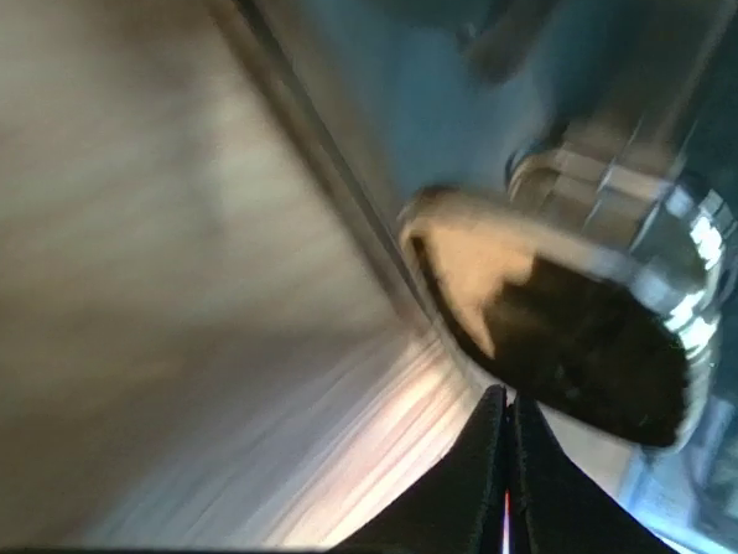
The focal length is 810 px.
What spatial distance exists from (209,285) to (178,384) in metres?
0.012

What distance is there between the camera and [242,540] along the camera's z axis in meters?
0.125

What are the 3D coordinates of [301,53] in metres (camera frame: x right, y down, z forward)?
(-0.007, -0.025, 0.094)

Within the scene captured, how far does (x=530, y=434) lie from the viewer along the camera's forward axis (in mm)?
112

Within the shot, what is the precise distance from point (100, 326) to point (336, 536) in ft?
0.279

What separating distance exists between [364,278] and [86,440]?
0.165ft

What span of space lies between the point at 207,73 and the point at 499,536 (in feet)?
0.179

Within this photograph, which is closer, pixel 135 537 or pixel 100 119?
pixel 100 119

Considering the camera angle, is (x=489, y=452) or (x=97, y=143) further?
(x=489, y=452)

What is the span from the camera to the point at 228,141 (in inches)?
3.58

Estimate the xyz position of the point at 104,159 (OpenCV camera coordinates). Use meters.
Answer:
(-0.023, -0.011, 0.078)

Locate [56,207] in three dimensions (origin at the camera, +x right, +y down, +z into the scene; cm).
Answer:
(-2.7, -0.6, 7.6)

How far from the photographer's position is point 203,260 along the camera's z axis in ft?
0.311

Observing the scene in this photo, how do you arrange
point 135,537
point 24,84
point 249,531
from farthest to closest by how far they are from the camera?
point 249,531
point 135,537
point 24,84

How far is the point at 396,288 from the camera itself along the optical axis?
138mm

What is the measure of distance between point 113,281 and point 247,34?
0.029 m

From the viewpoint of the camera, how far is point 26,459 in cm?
8.4

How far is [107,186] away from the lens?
80 mm

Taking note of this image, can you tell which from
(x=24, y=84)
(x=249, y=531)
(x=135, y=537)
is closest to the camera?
(x=24, y=84)

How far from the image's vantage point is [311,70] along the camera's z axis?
96 millimetres

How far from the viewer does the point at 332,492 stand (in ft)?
0.482
